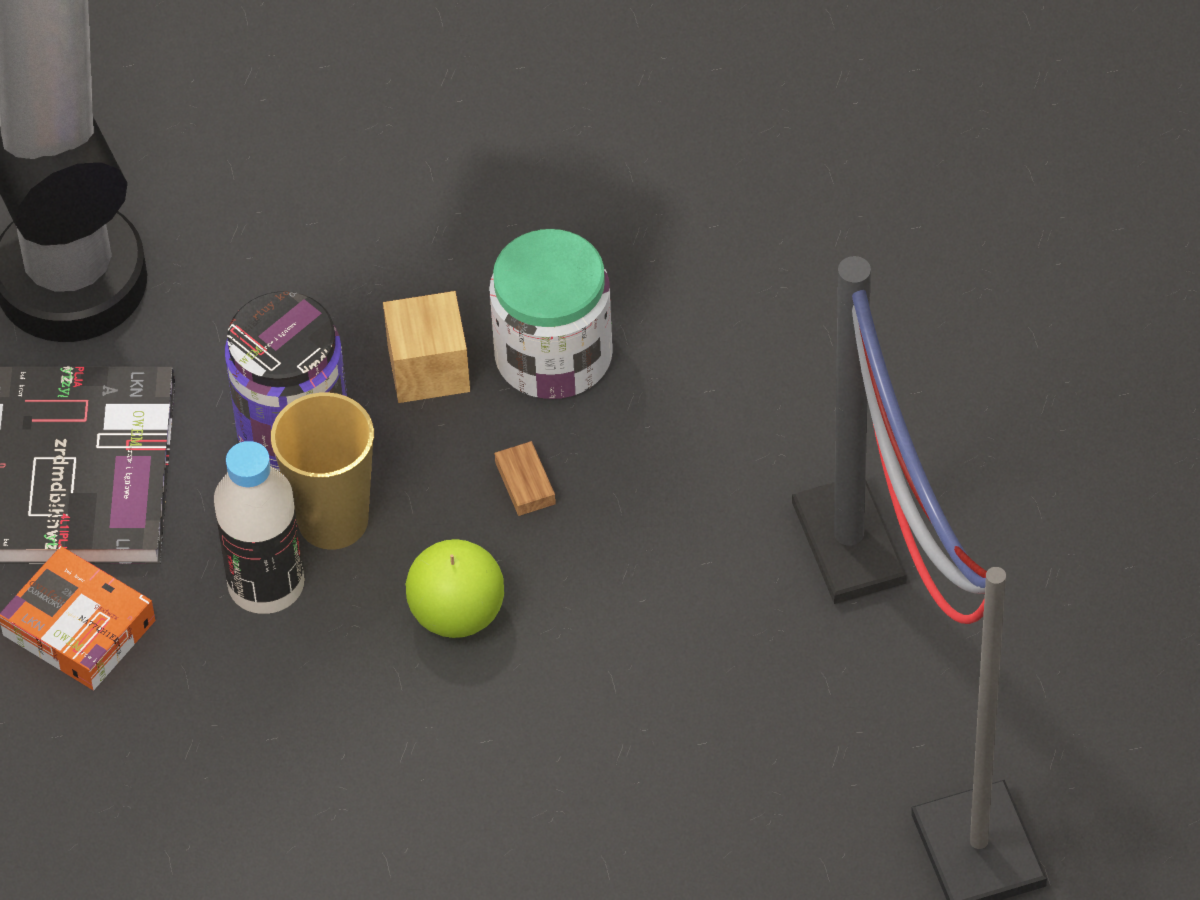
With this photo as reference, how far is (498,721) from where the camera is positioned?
142.76 inches

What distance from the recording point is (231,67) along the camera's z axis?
397.0 centimetres

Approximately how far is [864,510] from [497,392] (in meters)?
0.305

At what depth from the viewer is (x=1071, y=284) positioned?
3829 mm

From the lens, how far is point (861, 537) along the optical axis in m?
3.684

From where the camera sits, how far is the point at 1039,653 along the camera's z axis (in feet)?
11.960

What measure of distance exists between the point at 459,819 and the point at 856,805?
27.7 cm

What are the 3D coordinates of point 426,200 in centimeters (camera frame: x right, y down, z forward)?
(-13.2, -18.9, 389.1)

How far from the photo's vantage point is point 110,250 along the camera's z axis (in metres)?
3.820

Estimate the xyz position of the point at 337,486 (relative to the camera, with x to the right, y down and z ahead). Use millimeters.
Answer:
(-186, 26, 3633)

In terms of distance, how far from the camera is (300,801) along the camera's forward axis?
359.3cm

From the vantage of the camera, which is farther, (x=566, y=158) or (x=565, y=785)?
(x=566, y=158)

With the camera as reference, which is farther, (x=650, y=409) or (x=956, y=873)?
(x=650, y=409)

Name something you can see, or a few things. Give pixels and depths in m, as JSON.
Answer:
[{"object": "jar", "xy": [551, 314], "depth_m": 3.698}, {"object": "box", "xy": [77, 617], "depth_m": 3.652}]

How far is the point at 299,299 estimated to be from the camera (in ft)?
12.109

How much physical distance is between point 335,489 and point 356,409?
0.061 meters

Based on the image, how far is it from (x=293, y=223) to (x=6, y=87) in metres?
0.323
